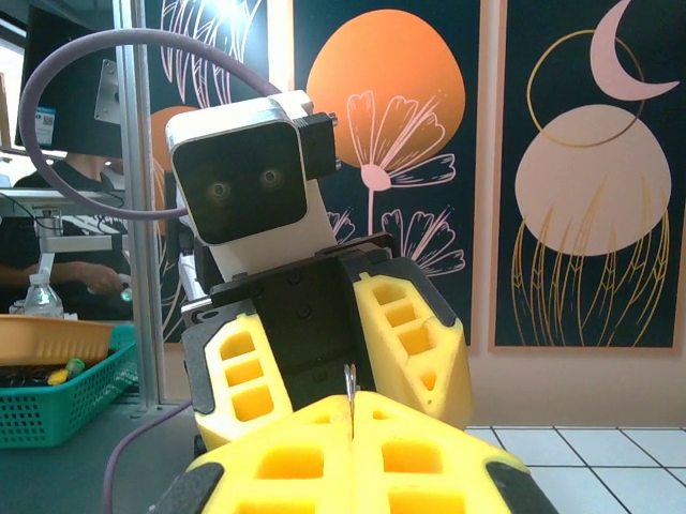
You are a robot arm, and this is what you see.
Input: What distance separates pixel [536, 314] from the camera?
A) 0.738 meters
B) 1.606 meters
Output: A
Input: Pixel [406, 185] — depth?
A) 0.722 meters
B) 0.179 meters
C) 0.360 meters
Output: A
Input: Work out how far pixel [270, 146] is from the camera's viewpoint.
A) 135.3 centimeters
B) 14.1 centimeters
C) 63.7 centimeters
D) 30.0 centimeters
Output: B
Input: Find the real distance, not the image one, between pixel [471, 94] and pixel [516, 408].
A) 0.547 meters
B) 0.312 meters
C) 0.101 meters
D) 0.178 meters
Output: A
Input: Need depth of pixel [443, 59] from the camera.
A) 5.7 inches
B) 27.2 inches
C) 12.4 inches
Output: B
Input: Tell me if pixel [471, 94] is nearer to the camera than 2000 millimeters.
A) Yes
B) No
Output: A
